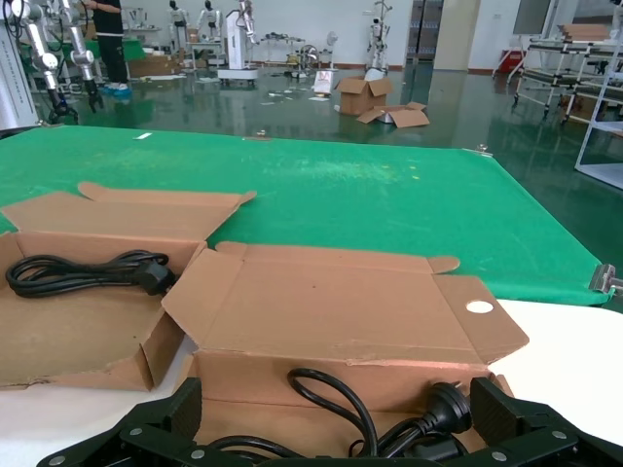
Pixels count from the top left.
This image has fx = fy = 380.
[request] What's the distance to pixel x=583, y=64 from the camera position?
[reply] It's 328 cm away.
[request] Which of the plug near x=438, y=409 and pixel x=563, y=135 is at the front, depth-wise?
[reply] the plug near x=438, y=409
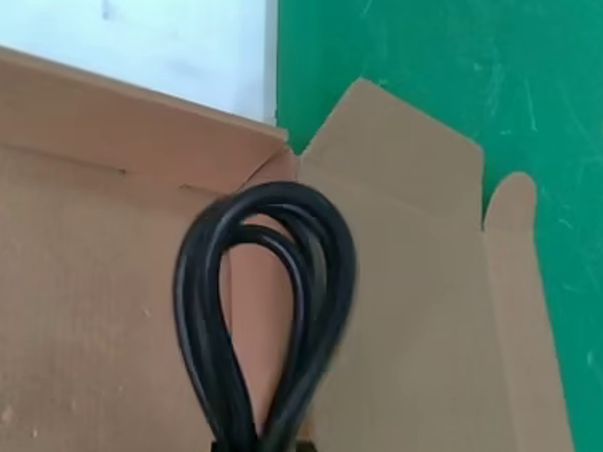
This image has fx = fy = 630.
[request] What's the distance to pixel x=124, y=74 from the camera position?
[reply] It's 31 cm away.
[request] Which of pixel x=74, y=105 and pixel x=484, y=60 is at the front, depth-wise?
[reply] pixel x=74, y=105
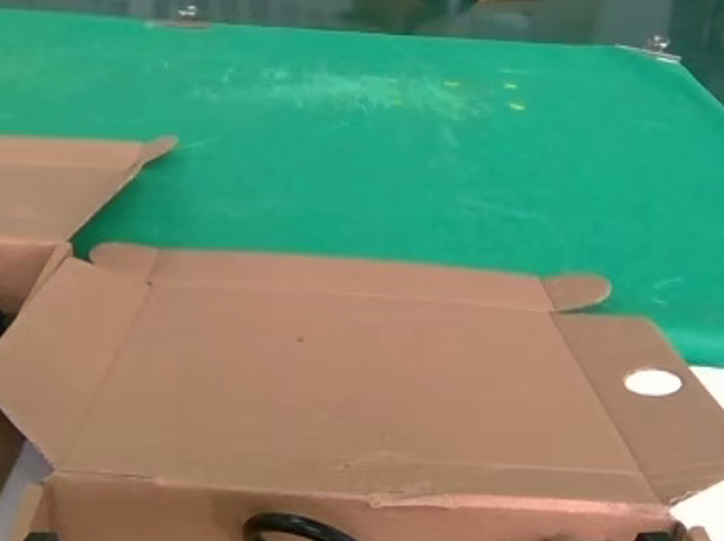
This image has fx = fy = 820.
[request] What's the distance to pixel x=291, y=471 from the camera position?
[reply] It's 32 cm away.
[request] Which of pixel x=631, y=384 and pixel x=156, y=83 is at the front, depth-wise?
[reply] pixel x=631, y=384
